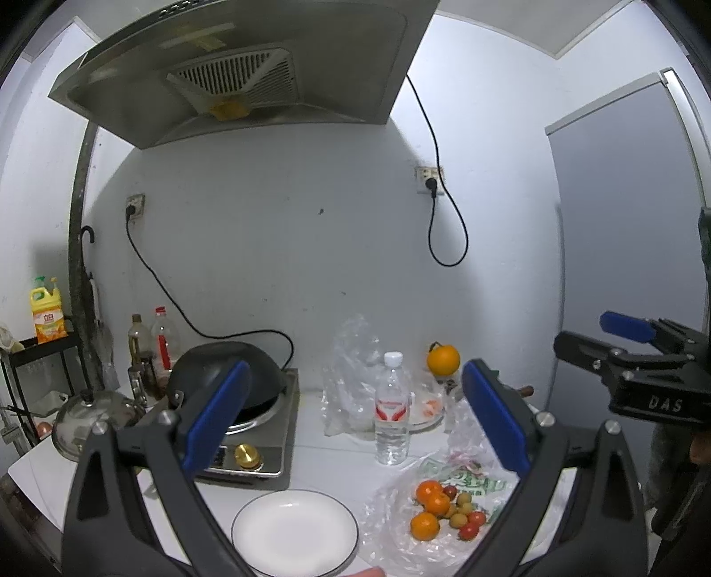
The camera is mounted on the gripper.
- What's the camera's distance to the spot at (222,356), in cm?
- Roughly 54.0 centimeters.
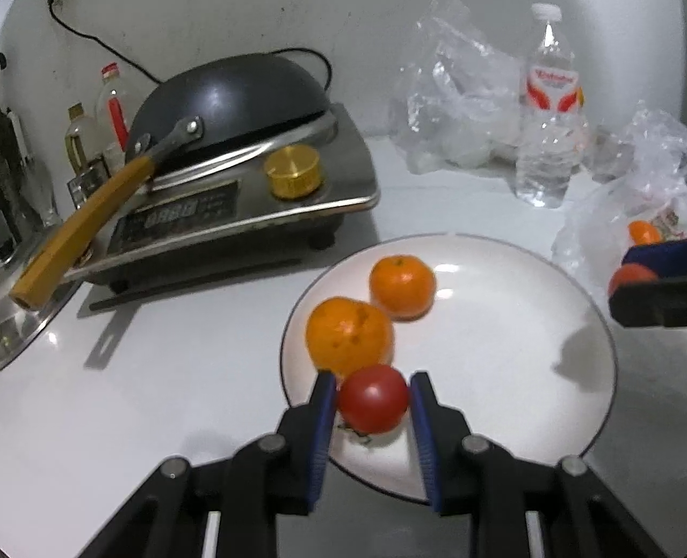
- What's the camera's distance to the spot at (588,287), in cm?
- Roughly 18.7 centimeters.
